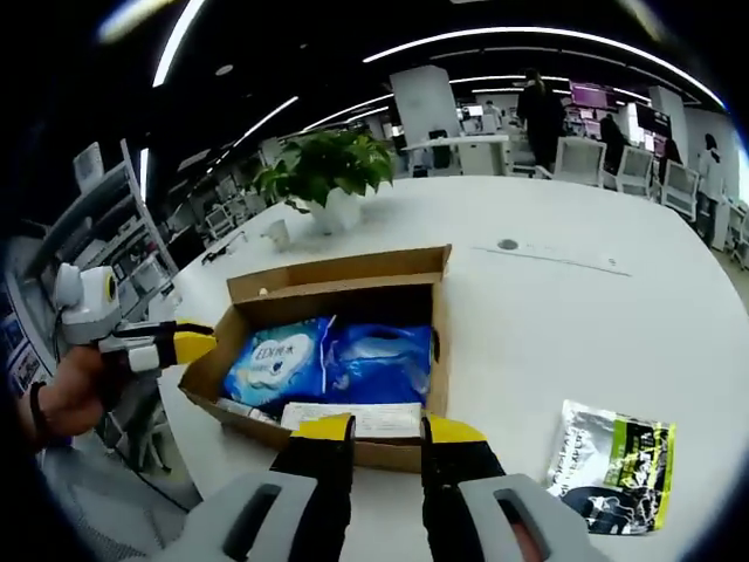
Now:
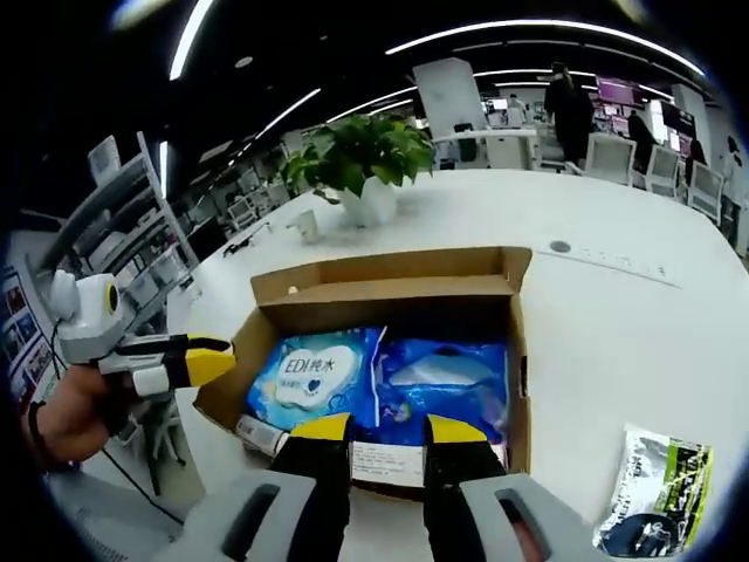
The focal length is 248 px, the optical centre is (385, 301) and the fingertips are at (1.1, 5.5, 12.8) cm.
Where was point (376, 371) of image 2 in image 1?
[327, 352]
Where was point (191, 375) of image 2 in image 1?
[178, 354]
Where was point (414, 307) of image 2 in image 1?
[359, 298]
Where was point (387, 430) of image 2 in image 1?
[332, 397]
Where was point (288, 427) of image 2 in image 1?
[256, 404]
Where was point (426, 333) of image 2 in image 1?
[368, 319]
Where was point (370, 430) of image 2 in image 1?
[317, 397]
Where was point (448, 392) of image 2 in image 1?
[379, 363]
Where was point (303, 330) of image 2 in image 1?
[271, 324]
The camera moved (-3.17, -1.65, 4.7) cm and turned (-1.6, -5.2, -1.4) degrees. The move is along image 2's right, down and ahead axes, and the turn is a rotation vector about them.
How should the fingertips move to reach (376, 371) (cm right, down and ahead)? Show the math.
Same point in image 1: (327, 352)
Lens distortion: small
Without the rotation = (327, 352) rotated by (1.6, 5.2, 1.4) degrees = (349, 343)
Shift in y = 343 - 371 = -28 px
Pixels from centre = 343 - 301 = 42 px
Depth = (focal length * move down - pixels from centre * move ahead) / shift = (248 * (-1.65) - 42 * 4.7) / (-28) = (-409.2 - 197.4) / (-28) = -606.6 / (-28) = 21.7 cm
Right of the camera: about -0.8 cm
Down from the camera: about 6.3 cm
Offset = (right, down, depth) - fingertips = (-0.8, 6.3, 21.7) - (1.1, 5.5, 12.8) = (-1.9, 0.8, 8.9) cm
Between the fingers? no
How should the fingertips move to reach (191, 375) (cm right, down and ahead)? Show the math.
Same point in image 1: (178, 354)
Lens distortion: too large to triangulate
Depth by eye: about 14.6 cm
Right of the camera: about -15.4 cm
Down from the camera: about 5.9 cm
Offset = (right, down, depth) - fingertips = (-15.4, 5.9, 14.6) - (1.1, 5.5, 12.8) = (-16.5, 0.4, 1.8) cm
Between the fingers? no
